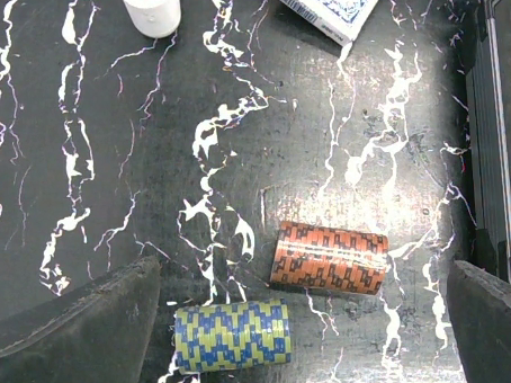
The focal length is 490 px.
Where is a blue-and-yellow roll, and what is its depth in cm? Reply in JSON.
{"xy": [232, 337], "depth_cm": 28.0}
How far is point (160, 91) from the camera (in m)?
0.340
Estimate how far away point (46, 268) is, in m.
0.315
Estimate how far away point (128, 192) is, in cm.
32.7
